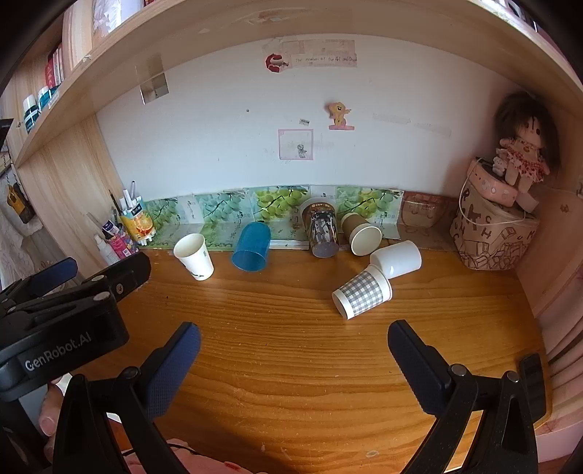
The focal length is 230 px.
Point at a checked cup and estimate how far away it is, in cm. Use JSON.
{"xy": [362, 294], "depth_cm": 34.1}
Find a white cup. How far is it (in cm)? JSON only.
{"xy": [397, 259], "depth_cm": 39.2}
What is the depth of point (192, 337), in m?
0.097
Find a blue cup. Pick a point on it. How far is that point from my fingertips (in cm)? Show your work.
Where the fingertips would meet: at (296, 318), depth ≈ 12.9 cm
Blue cup: at (252, 247), depth ≈ 43.9 cm
Ahead = object depth - fingertip depth = 43.9 - 12.9 = 31.0 cm
Right of the fingertips ≈ -8.4 cm
Down from the fingertips ≈ -5.4 cm
Distance = √(ahead² + right² + down²) = √(31.0² + (-8.4)² + (-5.4)²) = 32.6 cm
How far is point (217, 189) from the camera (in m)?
0.530
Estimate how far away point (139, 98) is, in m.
0.342
